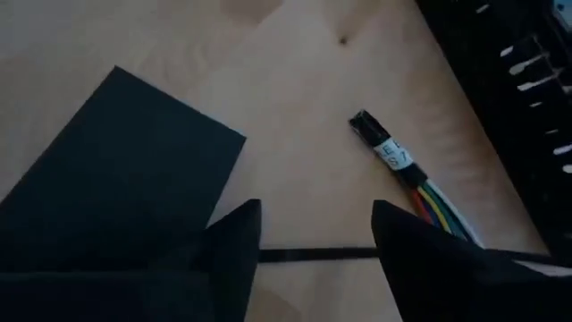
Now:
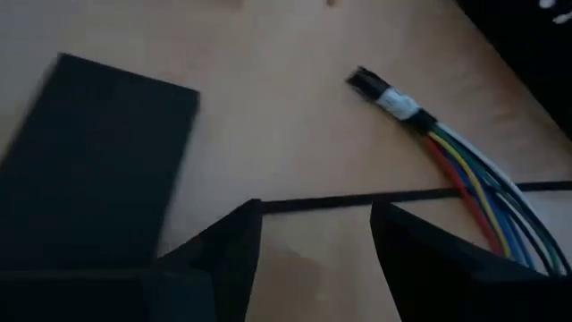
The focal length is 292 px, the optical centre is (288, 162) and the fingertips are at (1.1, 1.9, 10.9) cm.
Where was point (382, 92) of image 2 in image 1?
[382, 141]
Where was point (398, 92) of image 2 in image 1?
[396, 143]
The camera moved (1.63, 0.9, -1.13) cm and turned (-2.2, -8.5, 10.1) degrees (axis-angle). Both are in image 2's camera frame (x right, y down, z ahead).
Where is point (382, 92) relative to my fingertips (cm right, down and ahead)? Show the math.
Same point in image 1: (382, 141)
Lens distortion: small
Without the rotation = (382, 141) rotated by (2.2, 8.5, -10.1) degrees = (426, 107)
Disparity in x = 426 - 382 = 44 px
Pixels from centre = 426 - 288 = 138 px
Depth = (focal length × move right - pixels from centre × move ahead) / disparity = (292 × 1.63 - 138 × (-1.13)) / 44 = (475.96 - (-155.94)) / 44 = 631.9 / 44 = 14.4 cm
Right of the camera = (x - centre x) × depth / focal length = (382 - 288) × 14.4 / 292 = 4.6 cm
Down from the camera = (y - centre y) × depth / focal length = (92 - 162) × 14.4 / 292 = -3.5 cm
Offset = (right, down, depth) - fingertips = (4.6, -3.5, 14.4) - (1.1, 1.9, 10.9) = (3.5, -5.4, 3.5) cm
If I closed now, would that point be between the fingertips? no
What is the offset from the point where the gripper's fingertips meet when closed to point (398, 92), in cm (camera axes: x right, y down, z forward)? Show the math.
Same point in image 1: (396, 143)
Lens distortion: small
Without the rotation = (396, 143) rotated by (2.2, 8.5, -10.1) degrees = (442, 106)
Disparity in x = 442 - 398 = 44 px
Pixels from centre = 442 - 288 = 154 px
Depth = (focal length × move right - pixels from centre × move ahead) / disparity = (292 × 1.63 - 154 × (-1.13)) / 44 = (475.96 - (-174.02)) / 44 = 649.98 / 44 = 14.8 cm
Right of the camera = (x - centre x) × depth / focal length = (398 - 288) × 14.8 / 292 = 5.6 cm
Down from the camera = (y - centre y) × depth / focal length = (92 - 162) × 14.8 / 292 = -3.5 cm
Offset = (right, down, depth) - fingertips = (5.6, -3.5, 14.8) - (1.1, 1.9, 10.9) = (4.5, -5.4, 3.9) cm
If I closed now, would that point be between the fingertips? no
